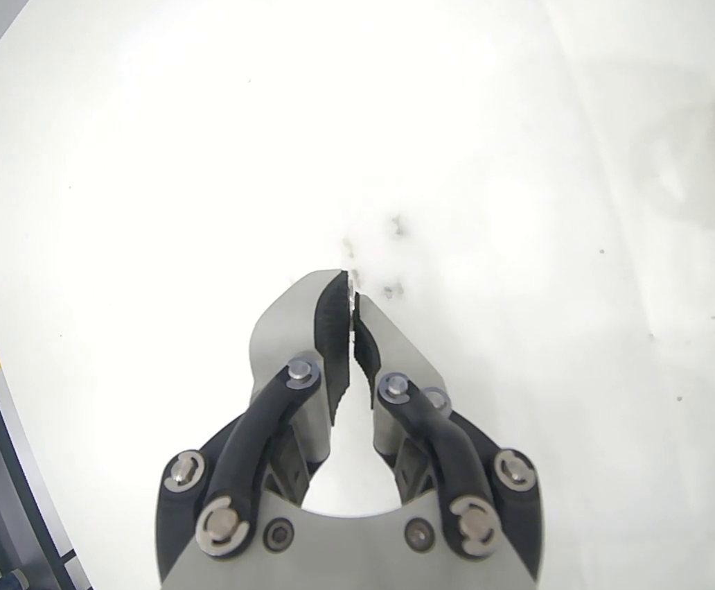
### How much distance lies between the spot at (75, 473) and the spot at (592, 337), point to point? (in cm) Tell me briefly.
I'd say 35 centimeters.

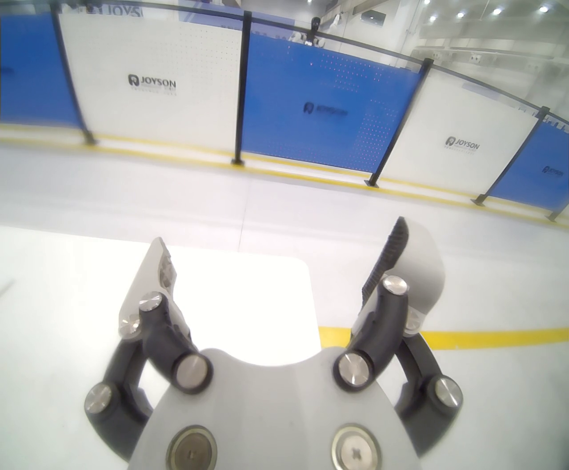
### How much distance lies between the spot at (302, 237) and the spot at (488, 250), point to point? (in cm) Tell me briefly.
I'd say 168 centimeters.

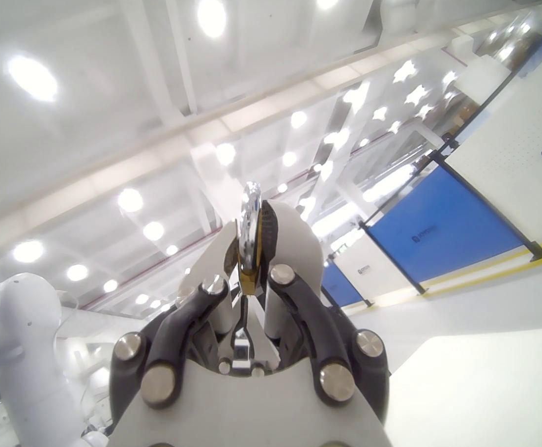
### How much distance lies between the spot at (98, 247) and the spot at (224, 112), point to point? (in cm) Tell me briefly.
I'd say 261 centimeters.

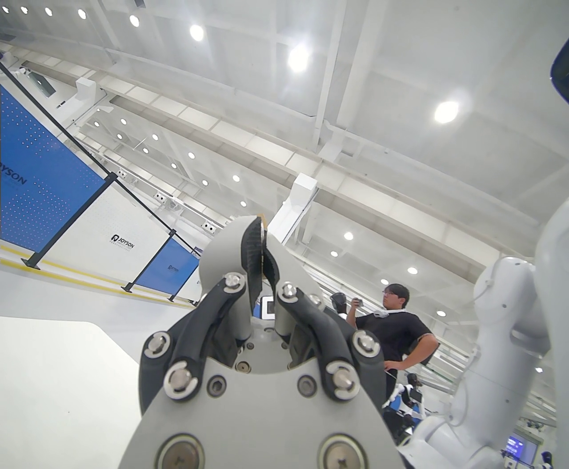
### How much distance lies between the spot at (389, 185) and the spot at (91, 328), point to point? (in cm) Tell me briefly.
I'd say 861 centimeters.

